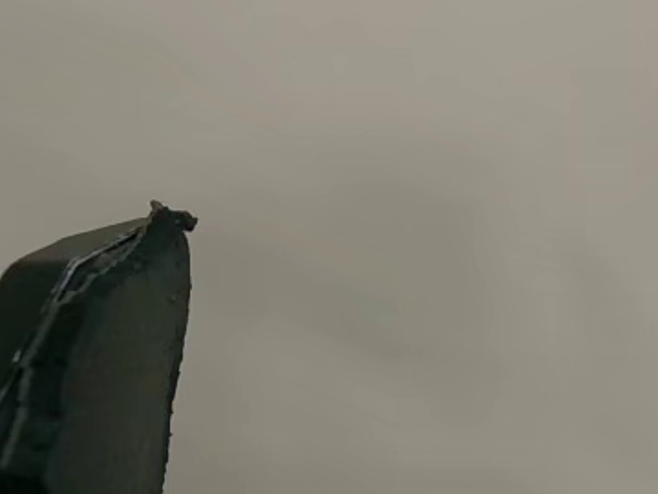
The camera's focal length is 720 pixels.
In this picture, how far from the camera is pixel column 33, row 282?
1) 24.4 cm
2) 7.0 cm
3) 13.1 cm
2)
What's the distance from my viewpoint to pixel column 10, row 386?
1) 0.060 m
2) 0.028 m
1)
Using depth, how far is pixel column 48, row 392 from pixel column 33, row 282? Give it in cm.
1.4 cm
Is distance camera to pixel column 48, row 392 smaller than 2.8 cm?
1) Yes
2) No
2)
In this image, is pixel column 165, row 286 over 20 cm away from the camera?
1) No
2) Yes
1)
